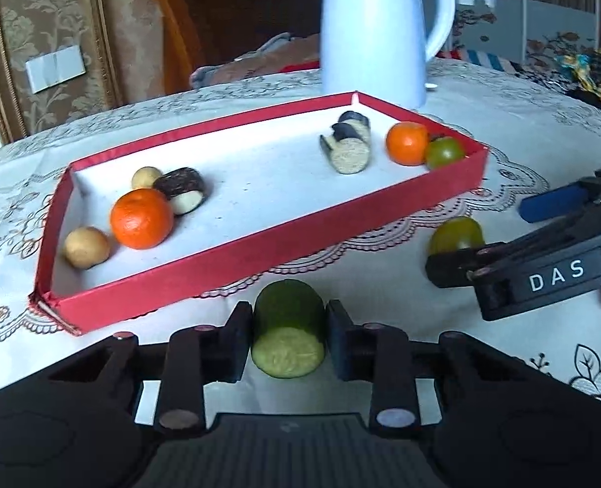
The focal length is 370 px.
The spot at pixel [257, 191] has a depth from the camera of 11.4 inches.
Seen from the camera, the spot at pixel [442, 80] lies at a depth of 22.8 inches.
From the lens, the spot at pixel [501, 344] is about 6.2 inches away.
The scene depth at the spot at pixel [263, 174] is 12.2 inches.
The distance between the lens and the spot at pixel [327, 198] is 10.7 inches.
